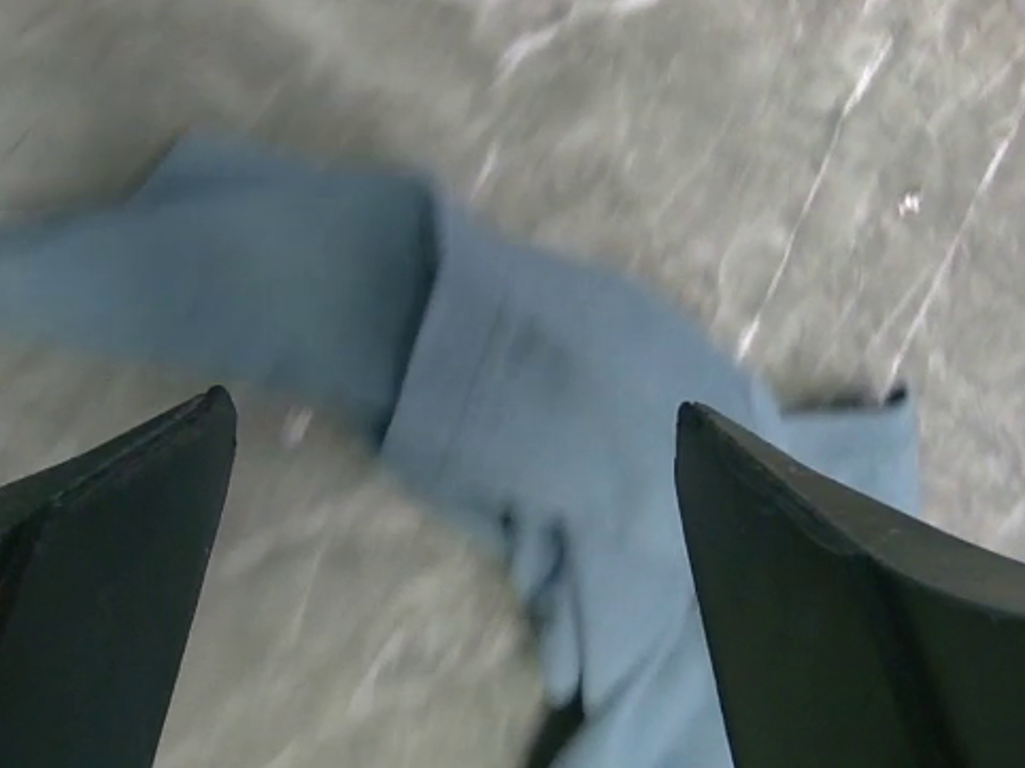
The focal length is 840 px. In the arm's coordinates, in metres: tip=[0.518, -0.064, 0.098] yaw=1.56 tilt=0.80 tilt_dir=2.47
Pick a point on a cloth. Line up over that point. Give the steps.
Cloth: pixel (536, 445)
Spot straight below the gripper: (309, 319)
Gap right in the picture ≈ 0.059 m
Gap up in the picture ≈ -0.042 m
Picture right, in the arm's axes = (cos(yaw), sin(yaw)) = (cos(1.56), sin(1.56)) = (0.011, 1.000)
Picture up, in the arm's axes = (-sin(yaw), cos(yaw)) = (-1.000, 0.011)
Move = gap right × picture right + gap up × picture up = 0.059 × (0.011, 1.000) + (-0.042) × (-1.000, 0.011) = (0.043, 0.059) m
Target = tip + move = (0.518, -0.064) + (0.043, 0.059) = (0.561, -0.005) m
Distance to move = √(0.043² + 0.059²) = 0.073 m
Already lined up (within 0.02 m)? 0.073 ≥ 0.02, so no
